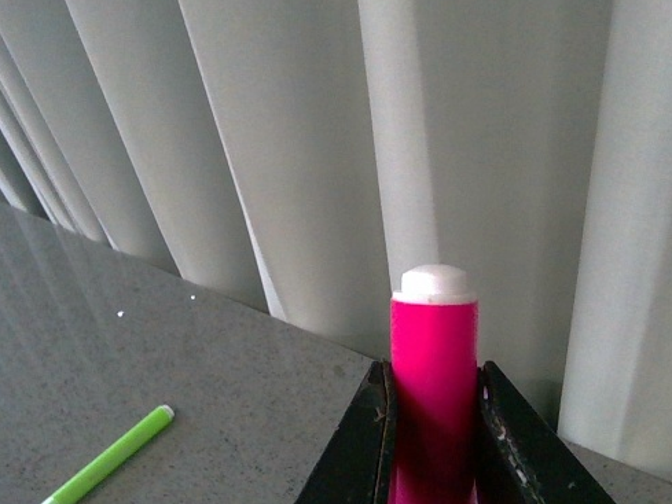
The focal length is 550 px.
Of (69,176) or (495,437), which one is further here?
(69,176)

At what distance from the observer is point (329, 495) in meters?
0.066

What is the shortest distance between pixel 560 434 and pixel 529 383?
0.051 meters

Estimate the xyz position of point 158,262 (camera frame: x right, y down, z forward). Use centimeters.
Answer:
(-21.5, 1.4, 68.3)

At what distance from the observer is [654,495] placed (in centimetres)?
33.3

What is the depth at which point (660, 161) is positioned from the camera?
0.232 m

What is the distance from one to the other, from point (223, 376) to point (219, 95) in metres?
0.247

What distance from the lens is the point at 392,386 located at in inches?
3.50

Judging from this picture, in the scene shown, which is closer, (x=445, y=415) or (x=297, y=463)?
(x=445, y=415)

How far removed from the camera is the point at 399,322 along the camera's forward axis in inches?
3.58

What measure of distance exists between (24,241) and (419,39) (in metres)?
0.708

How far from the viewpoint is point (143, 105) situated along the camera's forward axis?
0.486m

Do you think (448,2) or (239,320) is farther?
(239,320)

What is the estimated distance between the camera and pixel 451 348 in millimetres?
86

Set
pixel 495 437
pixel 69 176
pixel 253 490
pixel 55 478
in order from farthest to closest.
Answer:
pixel 69 176
pixel 55 478
pixel 253 490
pixel 495 437

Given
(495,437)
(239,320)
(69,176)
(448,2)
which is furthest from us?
(69,176)

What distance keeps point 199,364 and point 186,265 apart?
0.125m

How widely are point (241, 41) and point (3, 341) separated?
43.3 centimetres

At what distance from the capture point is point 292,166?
1.487ft

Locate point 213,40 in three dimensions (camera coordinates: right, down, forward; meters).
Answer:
(-0.086, -0.150, 0.394)

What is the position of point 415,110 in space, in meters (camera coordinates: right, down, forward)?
(0.046, -0.080, 0.310)

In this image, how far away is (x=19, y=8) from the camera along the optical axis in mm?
518

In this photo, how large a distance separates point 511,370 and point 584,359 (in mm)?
115
